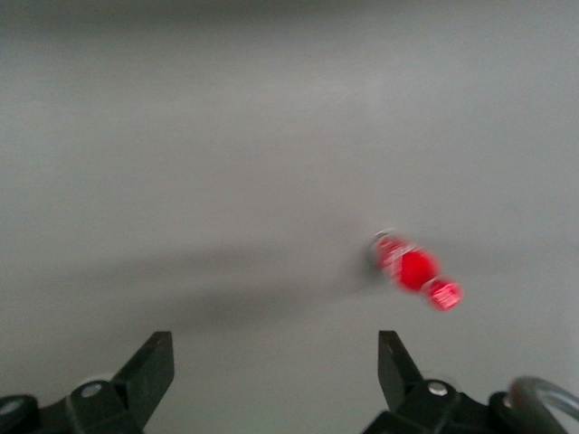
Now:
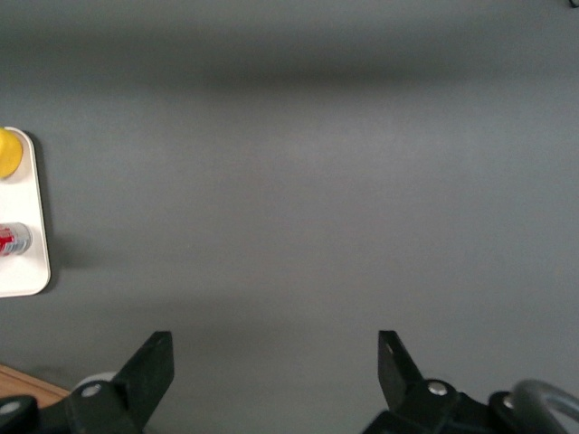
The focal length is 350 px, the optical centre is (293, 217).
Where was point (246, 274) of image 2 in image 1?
[117, 259]
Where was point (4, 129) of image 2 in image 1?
out of view
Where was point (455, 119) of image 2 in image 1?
[351, 59]
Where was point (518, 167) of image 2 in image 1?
[427, 114]
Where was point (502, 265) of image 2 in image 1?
[412, 227]
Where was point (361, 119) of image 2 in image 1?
[236, 64]
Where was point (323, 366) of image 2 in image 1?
[219, 352]
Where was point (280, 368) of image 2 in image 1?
hidden
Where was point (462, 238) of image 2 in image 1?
[366, 200]
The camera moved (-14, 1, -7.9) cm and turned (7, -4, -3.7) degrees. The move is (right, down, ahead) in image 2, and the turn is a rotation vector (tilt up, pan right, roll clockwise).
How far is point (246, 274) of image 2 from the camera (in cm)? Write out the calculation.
Same point in image 1: (117, 259)
Lens distortion: small
With the camera's turn undone = (117, 259) rotated by (-7, 4, 3.7) degrees = (140, 290)
Shift in x = 140 − 246 = -106 px
Pixels from centre = 140 − 293 = -153 px
Depth = (focal length × move right − pixels from centre × move ahead) / shift = (350 × (-14) − (-153) × (-7.9)) / (-106) = (-4900 − 1208.7) / (-106) = -6108.7 / (-106) = 57.6 cm
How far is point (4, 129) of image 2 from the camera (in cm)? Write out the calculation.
Same point in image 1: out of view, so can't triangulate
Estimated depth ≈ 52.4 cm
